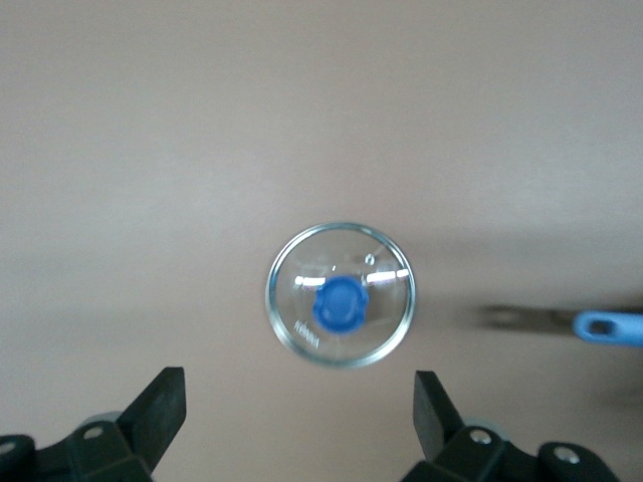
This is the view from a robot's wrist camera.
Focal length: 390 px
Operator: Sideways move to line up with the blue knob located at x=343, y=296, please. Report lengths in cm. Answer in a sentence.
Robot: Relative to the jaws, the side-to-side position of the blue knob located at x=343, y=296 is 2.9 centimeters right.
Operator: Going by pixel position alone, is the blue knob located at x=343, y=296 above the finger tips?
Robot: Yes.
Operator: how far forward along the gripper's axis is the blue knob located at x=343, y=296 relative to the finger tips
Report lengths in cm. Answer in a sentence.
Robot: Along the gripper's pointing direction, the blue knob located at x=343, y=296 lies ahead of the fingertips by 23.5 centimeters.
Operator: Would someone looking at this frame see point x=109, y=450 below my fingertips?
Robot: Yes.
